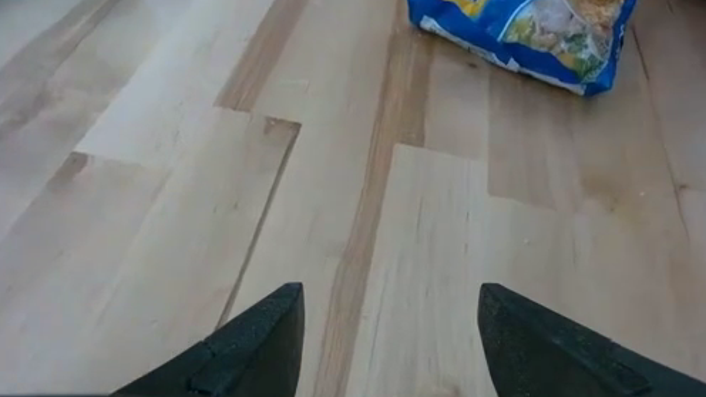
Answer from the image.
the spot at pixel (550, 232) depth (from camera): 0.190 metres.
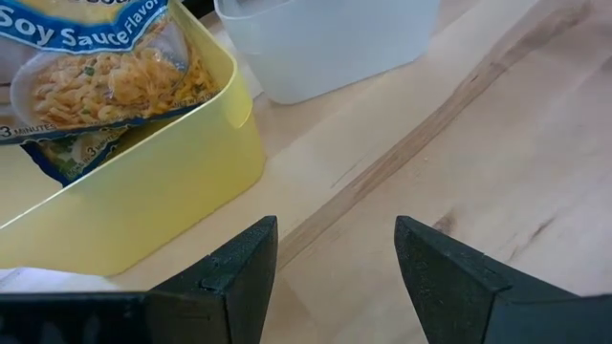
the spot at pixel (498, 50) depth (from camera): 0.191 metres.
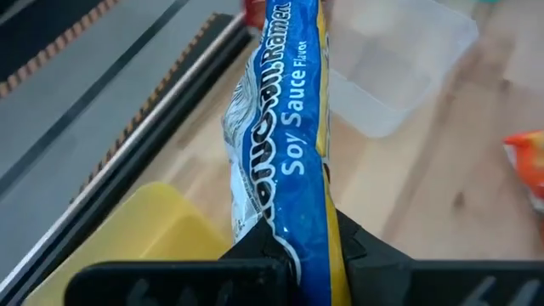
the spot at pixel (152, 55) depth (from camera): 1.235 metres.
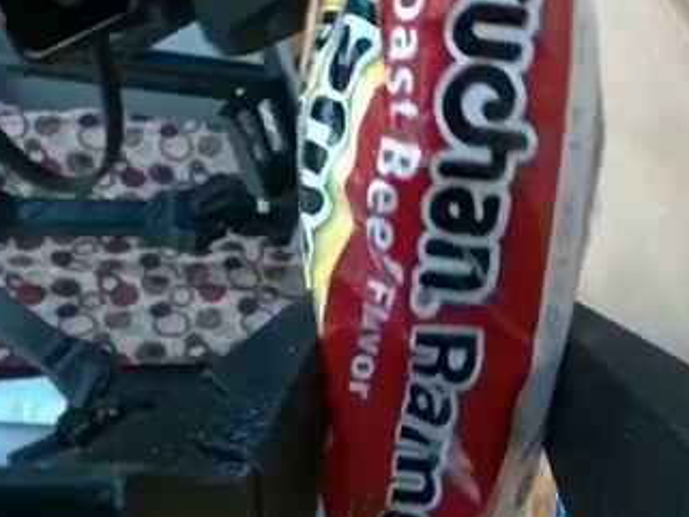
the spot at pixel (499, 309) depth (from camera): 0.075 metres.
